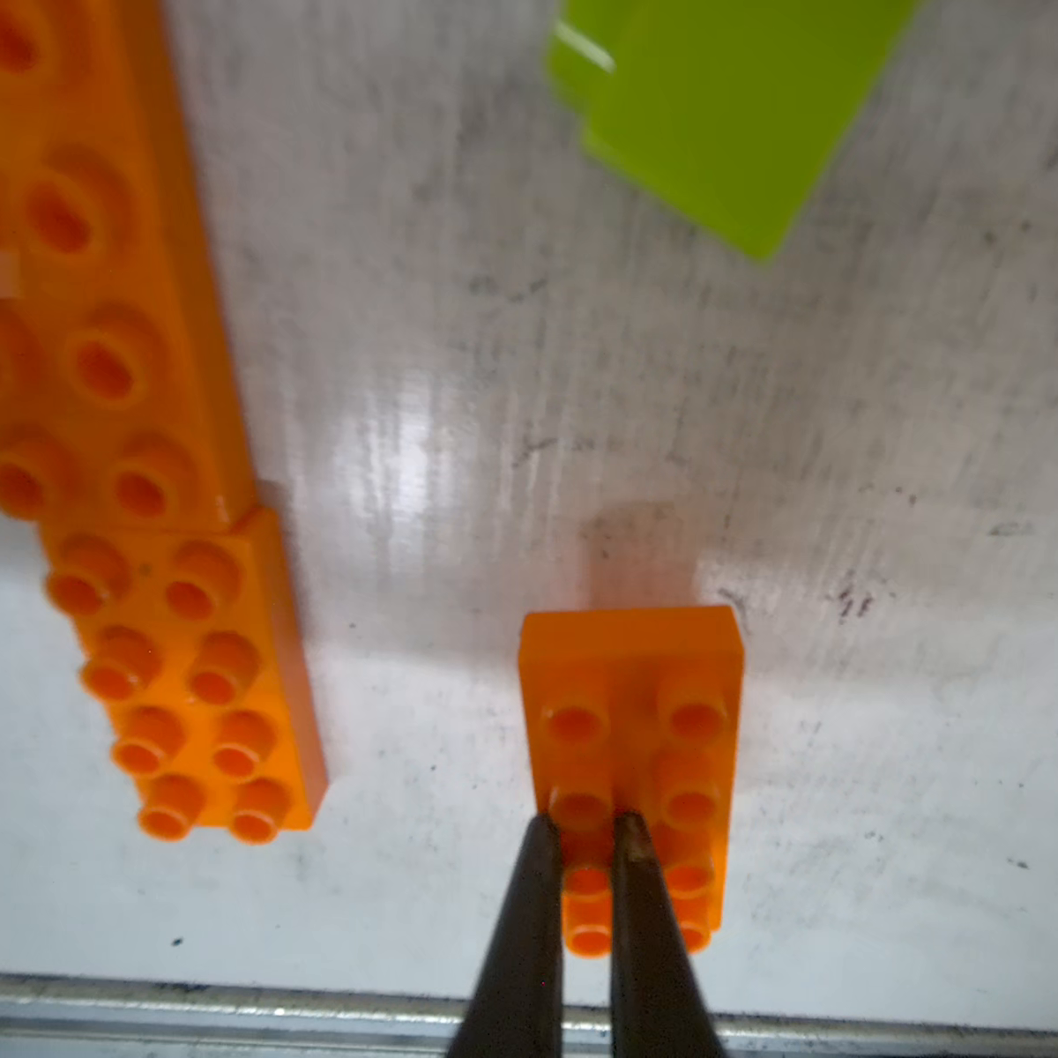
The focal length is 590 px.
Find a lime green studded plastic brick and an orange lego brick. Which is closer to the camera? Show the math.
Lime green studded plastic brick: pixel (718, 93), depth ≈ 4.8 cm
Orange lego brick: pixel (630, 677), depth ≈ 8.5 cm
Depths: 4.8 < 8.5
Closer: lime green studded plastic brick
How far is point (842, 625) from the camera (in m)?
0.115
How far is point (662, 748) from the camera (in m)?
0.089
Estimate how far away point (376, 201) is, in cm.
8.1
